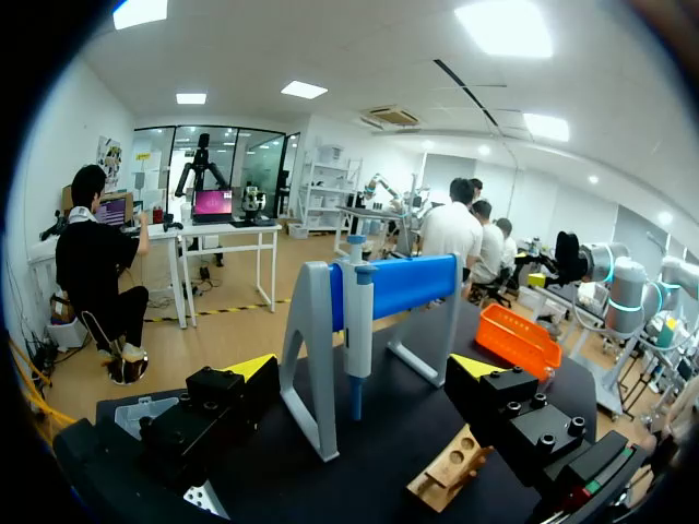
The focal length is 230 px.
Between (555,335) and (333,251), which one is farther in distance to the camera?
(333,251)

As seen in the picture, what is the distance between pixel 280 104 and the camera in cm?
334.0

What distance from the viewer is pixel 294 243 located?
3800 mm

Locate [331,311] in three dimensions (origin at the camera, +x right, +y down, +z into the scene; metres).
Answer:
(-0.028, 0.037, 0.221)

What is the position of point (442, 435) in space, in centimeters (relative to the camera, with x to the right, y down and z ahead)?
(14.5, 28.6, 31.9)

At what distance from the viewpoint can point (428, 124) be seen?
3.577m

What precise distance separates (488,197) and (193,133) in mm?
7003

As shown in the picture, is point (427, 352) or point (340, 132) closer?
point (427, 352)

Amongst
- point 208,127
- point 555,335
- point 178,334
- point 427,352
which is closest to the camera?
point 427,352

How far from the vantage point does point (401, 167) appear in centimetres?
567.0

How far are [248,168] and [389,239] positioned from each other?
12.508 ft

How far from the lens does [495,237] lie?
2.151 meters

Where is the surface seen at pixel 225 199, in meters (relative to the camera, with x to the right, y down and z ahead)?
(-1.125, -0.617, 1.623)

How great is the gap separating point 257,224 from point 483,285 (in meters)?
2.349

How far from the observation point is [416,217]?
3.140m

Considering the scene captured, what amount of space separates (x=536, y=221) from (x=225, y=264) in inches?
226.50

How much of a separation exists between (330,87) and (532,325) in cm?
364.5

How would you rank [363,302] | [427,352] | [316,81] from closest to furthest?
[363,302] < [427,352] < [316,81]

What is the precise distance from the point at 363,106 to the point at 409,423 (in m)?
4.288

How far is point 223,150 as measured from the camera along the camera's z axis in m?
4.085

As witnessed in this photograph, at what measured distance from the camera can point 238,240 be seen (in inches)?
134.70

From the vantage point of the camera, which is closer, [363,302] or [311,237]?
[363,302]

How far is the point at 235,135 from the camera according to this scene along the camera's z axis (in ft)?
13.423
